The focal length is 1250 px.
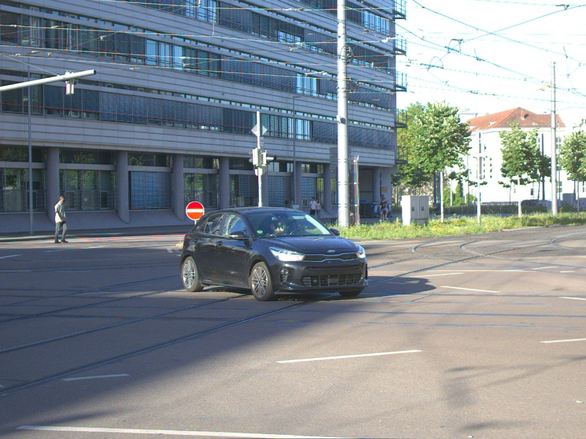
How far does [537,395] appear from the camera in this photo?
962 cm

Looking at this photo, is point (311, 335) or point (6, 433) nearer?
point (6, 433)

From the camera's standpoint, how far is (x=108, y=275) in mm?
26388

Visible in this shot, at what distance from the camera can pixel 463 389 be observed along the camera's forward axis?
9965 millimetres

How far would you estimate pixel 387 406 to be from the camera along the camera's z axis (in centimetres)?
919

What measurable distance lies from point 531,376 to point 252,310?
743 centimetres

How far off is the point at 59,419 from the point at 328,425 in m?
1.94

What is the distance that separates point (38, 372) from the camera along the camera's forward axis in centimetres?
1135

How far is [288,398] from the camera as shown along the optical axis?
9.66 m

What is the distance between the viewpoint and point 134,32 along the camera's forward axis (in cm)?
6718

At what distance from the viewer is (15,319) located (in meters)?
16.8

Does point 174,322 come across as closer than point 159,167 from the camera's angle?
Yes

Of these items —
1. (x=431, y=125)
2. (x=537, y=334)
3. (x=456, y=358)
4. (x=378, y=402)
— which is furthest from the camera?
(x=431, y=125)

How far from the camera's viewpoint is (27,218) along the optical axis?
199ft

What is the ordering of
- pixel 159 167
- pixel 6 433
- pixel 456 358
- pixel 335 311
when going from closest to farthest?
pixel 6 433
pixel 456 358
pixel 335 311
pixel 159 167

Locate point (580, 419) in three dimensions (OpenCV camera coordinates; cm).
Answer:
(197, 136, 856)

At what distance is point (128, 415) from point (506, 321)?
753cm

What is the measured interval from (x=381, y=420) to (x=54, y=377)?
3745 millimetres

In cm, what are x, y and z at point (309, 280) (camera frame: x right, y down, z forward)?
(25, 91, 1901)

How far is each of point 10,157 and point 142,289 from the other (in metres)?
40.4

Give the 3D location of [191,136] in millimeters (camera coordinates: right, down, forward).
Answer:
(-5882, -4773, 72770)

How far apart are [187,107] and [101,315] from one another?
55.5m

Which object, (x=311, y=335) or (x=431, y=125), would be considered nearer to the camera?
(x=311, y=335)
